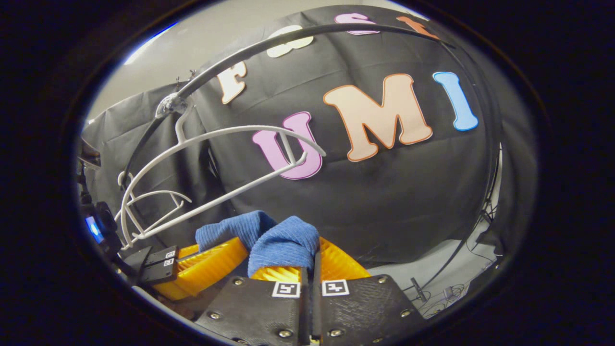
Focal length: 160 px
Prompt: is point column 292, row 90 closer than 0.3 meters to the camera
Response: no

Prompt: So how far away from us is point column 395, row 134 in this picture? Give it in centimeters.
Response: 47.7 centimeters

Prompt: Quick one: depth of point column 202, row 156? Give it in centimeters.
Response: 68.0 centimeters

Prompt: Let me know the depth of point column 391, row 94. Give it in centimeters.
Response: 41.6 centimeters

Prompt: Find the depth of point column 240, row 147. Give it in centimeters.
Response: 69.9 centimeters

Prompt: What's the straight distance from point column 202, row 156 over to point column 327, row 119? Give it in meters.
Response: 0.673 meters

